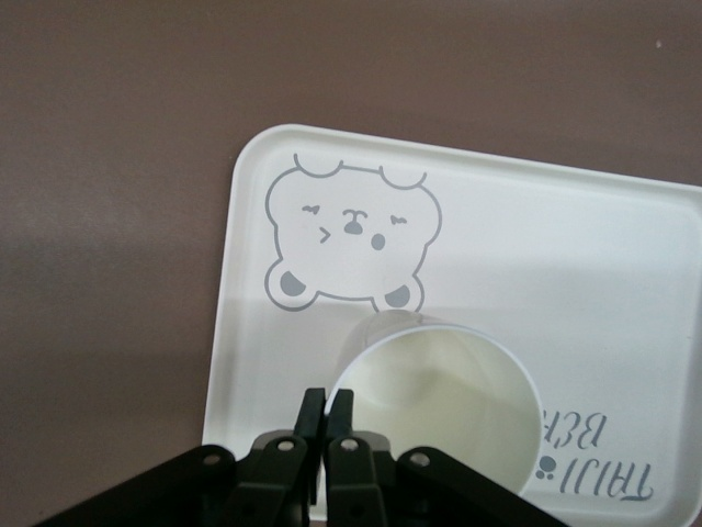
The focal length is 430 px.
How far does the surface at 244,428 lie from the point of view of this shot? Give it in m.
About 0.246 meters.
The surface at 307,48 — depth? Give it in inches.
About 9.7 inches.
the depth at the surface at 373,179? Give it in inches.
About 9.8 inches.
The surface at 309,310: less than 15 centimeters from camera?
No.
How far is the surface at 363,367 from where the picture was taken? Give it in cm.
About 23.1 centimeters.
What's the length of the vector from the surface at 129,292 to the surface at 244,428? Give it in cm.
About 10.2 centimeters.
